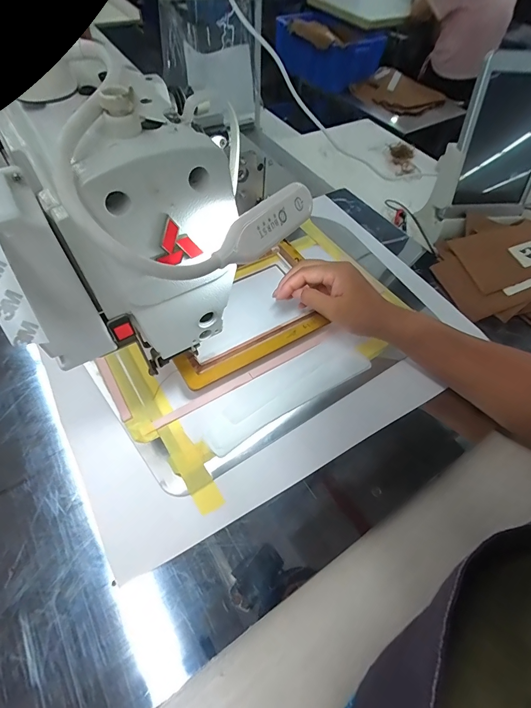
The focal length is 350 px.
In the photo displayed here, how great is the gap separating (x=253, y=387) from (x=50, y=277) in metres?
0.24

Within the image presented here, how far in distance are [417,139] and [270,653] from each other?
2.18 m

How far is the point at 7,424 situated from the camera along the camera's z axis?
0.36 meters

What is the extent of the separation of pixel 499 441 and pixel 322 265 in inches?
11.46

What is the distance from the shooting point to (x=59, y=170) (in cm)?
16.6

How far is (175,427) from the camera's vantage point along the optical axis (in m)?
0.37

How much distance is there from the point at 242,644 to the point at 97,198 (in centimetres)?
34.1

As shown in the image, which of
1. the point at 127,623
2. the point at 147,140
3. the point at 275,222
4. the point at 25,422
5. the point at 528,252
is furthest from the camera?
the point at 528,252

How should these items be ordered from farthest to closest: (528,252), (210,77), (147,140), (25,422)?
1. (210,77)
2. (528,252)
3. (25,422)
4. (147,140)

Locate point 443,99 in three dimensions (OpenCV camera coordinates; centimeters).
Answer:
(98.0, -140.6, 191.5)

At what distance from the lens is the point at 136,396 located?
15.19 inches

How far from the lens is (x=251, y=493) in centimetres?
33.8

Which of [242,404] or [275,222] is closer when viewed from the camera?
[275,222]

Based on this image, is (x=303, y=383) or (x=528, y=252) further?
(x=528, y=252)

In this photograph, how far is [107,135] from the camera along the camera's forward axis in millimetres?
193

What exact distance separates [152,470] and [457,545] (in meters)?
0.30

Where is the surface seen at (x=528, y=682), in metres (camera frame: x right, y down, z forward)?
(0.138, 0.173, 0.183)

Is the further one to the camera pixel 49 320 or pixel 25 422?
pixel 25 422

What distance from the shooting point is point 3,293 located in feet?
0.54

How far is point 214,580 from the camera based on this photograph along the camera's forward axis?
0.30 metres

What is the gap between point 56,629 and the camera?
0.27 m

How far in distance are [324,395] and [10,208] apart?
0.32 metres

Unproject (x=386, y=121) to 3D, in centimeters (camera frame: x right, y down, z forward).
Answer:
(63.6, -121.8, 181.8)
